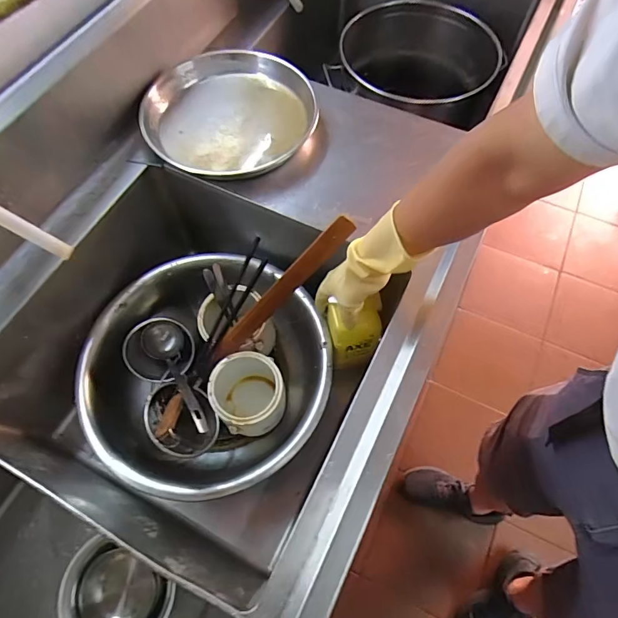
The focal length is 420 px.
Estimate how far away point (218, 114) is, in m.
0.726
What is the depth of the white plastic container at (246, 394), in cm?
78.0
